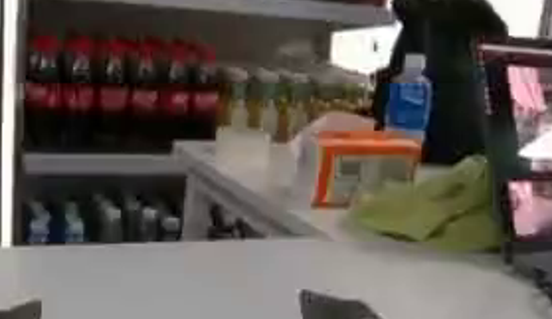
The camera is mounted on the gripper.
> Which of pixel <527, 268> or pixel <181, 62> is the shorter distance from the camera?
pixel <527, 268>
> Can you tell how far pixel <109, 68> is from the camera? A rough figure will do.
about 135 centimetres
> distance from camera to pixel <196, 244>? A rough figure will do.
about 66 centimetres
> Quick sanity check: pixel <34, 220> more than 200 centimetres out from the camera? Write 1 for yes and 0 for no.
0
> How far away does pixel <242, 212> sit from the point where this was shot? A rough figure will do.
about 103 centimetres
